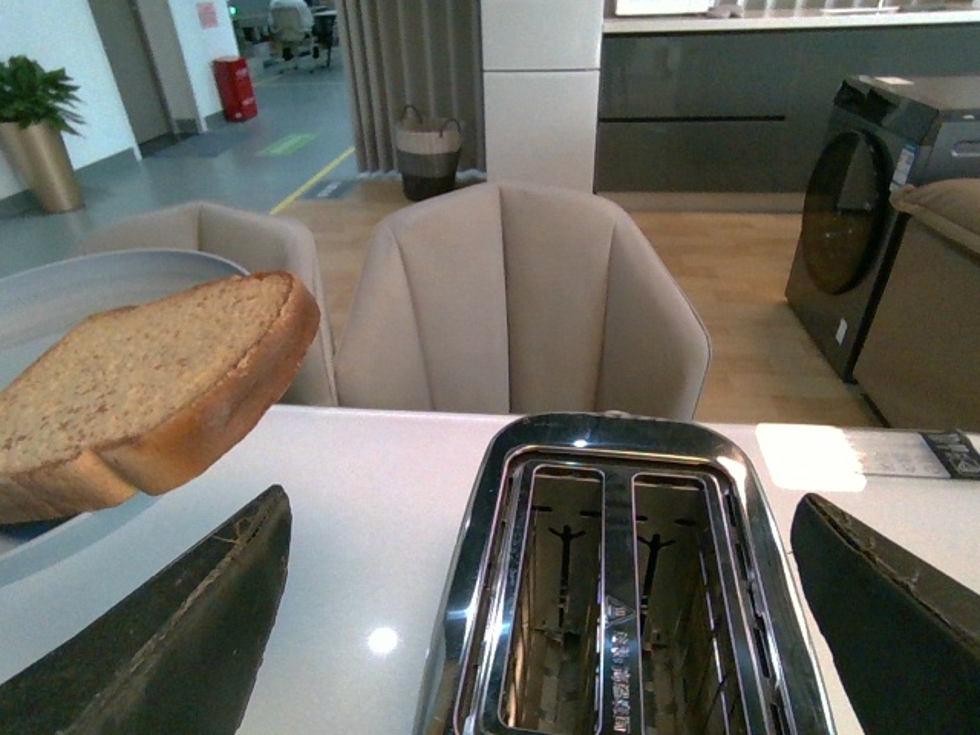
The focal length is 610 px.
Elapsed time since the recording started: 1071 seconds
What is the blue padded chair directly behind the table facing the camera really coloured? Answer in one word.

Beige

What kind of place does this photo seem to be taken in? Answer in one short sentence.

It is an indoor room with a white table, padded chairs and an office-like area behind.

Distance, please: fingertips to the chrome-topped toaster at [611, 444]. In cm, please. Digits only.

25.2

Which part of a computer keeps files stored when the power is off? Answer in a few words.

The hard drive or SSD

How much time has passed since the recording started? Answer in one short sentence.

1071 seconds have passed since the recording started.

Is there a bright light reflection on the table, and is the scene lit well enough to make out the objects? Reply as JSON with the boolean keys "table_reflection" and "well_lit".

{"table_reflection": true, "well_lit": true}

